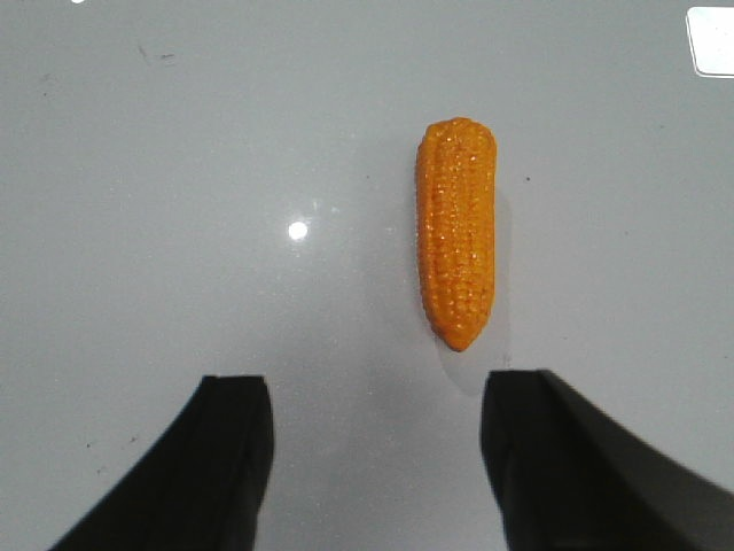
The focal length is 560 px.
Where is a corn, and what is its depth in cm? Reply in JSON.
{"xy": [457, 152], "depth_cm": 30.9}
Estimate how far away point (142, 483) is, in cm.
8.0
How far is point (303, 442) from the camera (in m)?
0.28
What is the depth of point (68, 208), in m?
0.36
